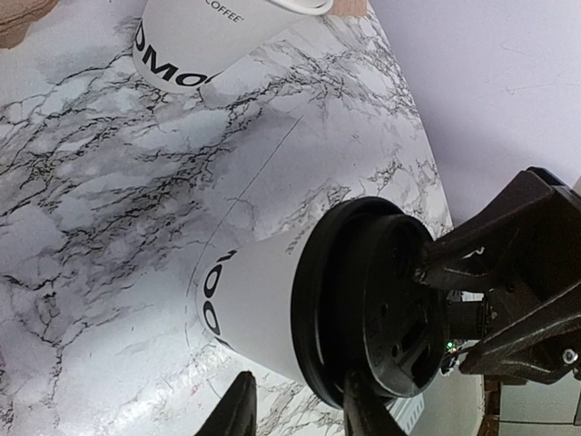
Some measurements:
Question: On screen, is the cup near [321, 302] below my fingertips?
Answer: No.

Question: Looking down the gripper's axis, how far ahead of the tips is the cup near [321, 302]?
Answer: 1.6 cm.

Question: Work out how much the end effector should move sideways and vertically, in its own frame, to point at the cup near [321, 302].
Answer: 0.7 cm right, 2.3 cm up.

